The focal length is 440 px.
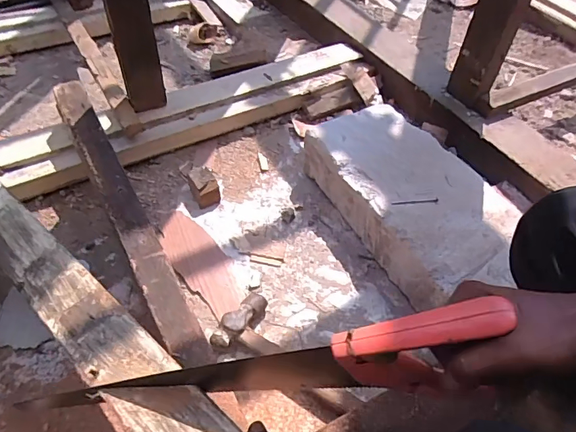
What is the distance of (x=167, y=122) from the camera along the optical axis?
81.8cm

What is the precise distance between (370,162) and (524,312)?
438mm

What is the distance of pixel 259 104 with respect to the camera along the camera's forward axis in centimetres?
87.8

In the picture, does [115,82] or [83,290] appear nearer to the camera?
[83,290]

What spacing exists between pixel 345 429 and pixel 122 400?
0.212 meters

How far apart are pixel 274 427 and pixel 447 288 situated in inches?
11.25

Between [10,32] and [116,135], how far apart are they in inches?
23.05

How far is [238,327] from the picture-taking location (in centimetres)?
59.9

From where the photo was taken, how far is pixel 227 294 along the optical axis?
0.660 metres

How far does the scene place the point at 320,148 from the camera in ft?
2.435

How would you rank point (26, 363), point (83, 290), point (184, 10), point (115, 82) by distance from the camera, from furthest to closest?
point (184, 10)
point (115, 82)
point (26, 363)
point (83, 290)

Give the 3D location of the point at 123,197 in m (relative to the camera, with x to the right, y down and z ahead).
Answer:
(-0.239, -0.027, 0.636)

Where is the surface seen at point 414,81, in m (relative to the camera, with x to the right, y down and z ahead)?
(0.260, -0.277, 0.900)

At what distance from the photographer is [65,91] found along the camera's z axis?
73.9 centimetres

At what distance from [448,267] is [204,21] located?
38.59 inches

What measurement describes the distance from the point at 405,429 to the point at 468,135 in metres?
0.575

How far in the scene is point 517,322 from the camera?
289mm

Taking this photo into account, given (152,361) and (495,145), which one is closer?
(152,361)

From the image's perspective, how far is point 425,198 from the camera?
0.663 m

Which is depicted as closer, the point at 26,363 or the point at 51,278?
the point at 51,278

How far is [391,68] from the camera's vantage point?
930mm

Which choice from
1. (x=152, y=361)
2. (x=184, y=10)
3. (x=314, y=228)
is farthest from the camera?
(x=184, y=10)

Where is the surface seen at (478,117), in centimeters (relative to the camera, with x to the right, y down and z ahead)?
(36.0, -18.6, 82.7)
